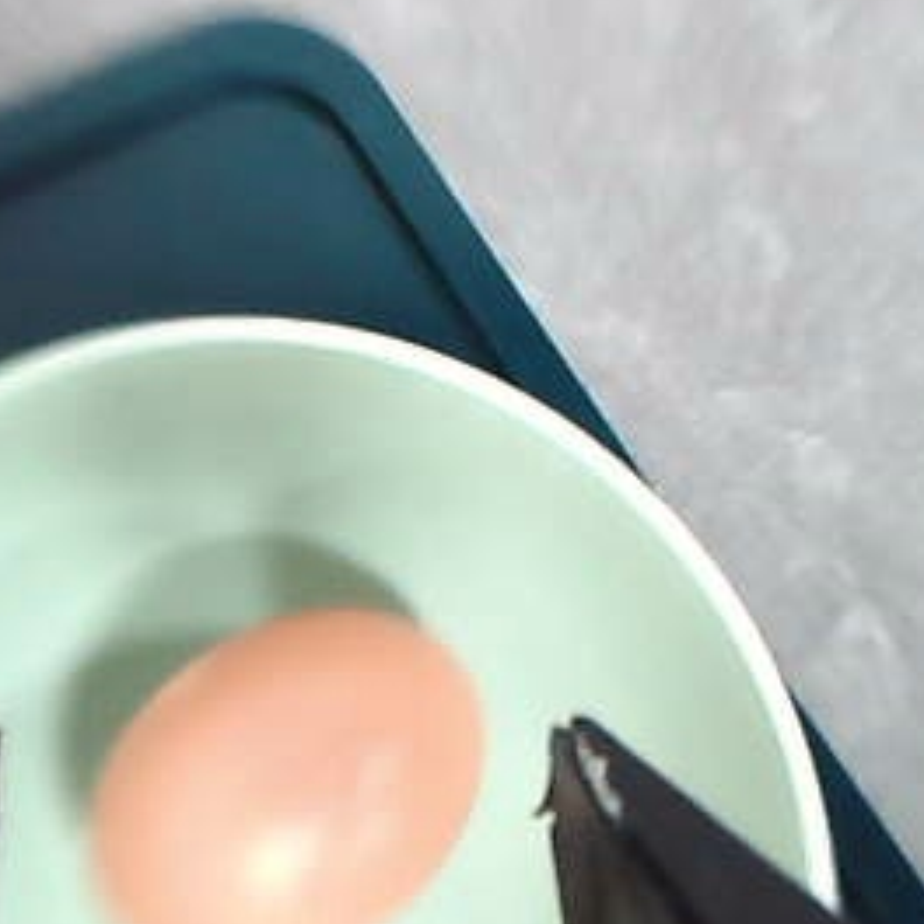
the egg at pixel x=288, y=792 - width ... 0.060 meters
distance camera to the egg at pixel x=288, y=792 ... 0.218 meters
